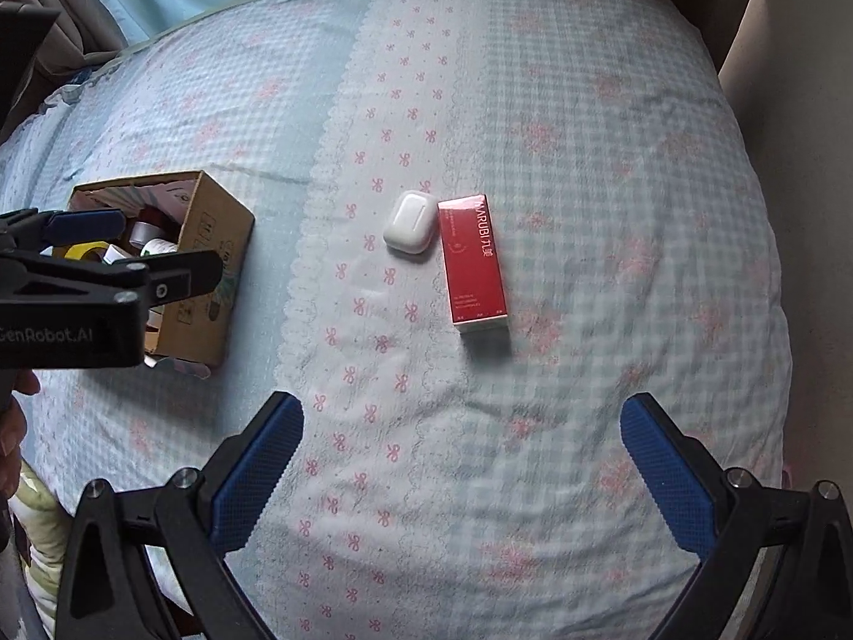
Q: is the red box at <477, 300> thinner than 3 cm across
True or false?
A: False.
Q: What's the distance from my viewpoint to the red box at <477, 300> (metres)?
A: 0.281 m.
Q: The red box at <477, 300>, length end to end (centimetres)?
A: 10.7 cm.
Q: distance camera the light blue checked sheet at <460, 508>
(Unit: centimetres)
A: 26.9 cm.
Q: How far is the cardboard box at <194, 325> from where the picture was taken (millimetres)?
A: 277 mm.
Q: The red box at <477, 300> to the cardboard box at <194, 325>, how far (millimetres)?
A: 253 mm.
